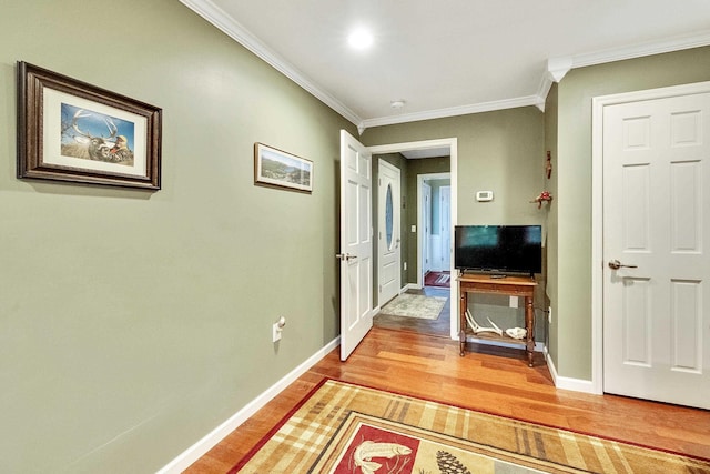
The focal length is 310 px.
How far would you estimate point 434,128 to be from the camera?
131 inches

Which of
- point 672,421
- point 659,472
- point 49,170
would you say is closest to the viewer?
point 49,170

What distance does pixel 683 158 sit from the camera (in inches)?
78.9

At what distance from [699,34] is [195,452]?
3841 mm

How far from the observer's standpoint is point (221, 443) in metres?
1.75

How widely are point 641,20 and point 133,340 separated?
3173 mm

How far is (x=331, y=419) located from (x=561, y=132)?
101 inches

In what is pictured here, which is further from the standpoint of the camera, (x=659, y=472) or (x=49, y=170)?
(x=659, y=472)

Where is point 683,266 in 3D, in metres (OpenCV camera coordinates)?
(2.16, 0.20, 2.03)

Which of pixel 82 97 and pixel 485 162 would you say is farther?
pixel 485 162

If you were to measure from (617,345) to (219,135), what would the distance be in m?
2.99

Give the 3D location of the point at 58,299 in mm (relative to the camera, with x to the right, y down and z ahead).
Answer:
(-1076, 225, 1118)

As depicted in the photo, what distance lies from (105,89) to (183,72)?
1.38 feet

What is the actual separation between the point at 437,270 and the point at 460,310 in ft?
16.5

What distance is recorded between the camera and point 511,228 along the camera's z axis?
2.87m

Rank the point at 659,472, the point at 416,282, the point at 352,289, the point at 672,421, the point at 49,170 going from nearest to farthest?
the point at 49,170, the point at 659,472, the point at 672,421, the point at 352,289, the point at 416,282

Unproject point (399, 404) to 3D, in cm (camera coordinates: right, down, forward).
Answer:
(31, 115, 212)

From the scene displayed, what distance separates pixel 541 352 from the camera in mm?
2963

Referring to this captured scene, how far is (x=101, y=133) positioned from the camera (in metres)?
1.23

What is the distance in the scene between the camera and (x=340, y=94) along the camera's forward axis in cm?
286

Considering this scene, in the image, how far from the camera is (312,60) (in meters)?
2.24

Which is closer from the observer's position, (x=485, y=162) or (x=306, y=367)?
(x=306, y=367)

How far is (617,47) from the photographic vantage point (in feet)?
6.76
